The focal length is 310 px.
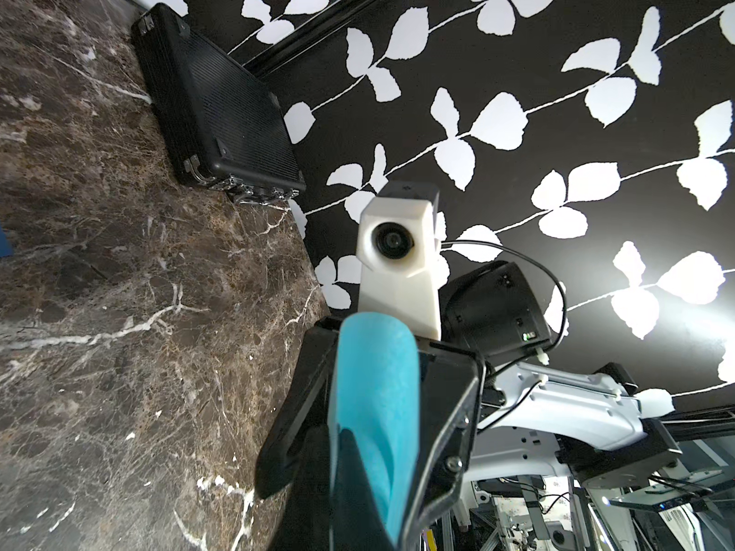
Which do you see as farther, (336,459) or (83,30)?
(83,30)

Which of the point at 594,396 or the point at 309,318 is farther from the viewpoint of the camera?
the point at 309,318

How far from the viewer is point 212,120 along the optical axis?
0.372 metres

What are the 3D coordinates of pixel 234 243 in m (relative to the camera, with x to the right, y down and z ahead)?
(-0.204, -0.046, 0.448)

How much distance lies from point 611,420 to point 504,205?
0.467 meters

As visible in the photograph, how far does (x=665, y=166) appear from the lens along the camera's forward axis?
630 millimetres

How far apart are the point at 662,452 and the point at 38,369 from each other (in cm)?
51.8

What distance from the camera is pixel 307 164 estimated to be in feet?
2.423

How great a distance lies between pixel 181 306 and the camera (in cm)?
32.4

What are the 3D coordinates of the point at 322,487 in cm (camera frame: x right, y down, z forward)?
(-1.1, 4.5, 7.1)

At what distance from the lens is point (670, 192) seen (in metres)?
0.639

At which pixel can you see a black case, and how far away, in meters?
[222, 110], 0.402 meters

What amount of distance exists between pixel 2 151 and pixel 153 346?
0.184 meters

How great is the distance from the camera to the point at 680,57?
591 mm

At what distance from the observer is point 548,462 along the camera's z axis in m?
0.400

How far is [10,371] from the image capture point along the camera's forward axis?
0.179m

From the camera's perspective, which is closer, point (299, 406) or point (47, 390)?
point (299, 406)

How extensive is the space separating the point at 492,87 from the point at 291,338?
60.8 centimetres
